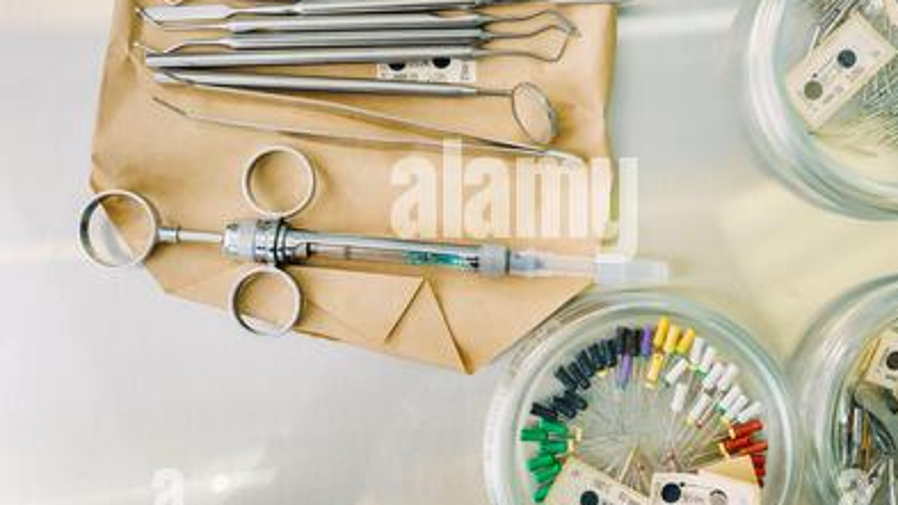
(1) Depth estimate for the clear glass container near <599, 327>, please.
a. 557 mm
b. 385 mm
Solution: a. 557 mm
